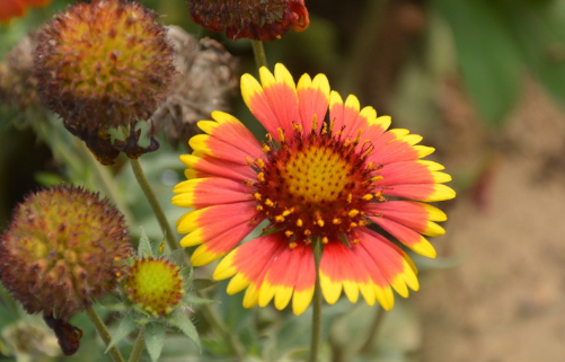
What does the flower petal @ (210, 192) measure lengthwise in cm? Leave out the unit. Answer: 1.8
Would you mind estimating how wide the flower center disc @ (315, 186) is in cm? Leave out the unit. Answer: 2.8
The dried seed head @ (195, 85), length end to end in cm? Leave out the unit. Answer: 3.1
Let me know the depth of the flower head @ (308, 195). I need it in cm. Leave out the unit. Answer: 23.4
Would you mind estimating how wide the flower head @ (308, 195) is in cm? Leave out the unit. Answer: 6.1
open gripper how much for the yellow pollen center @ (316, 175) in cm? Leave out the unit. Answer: 1.6
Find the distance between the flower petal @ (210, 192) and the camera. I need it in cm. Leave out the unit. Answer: 22.9
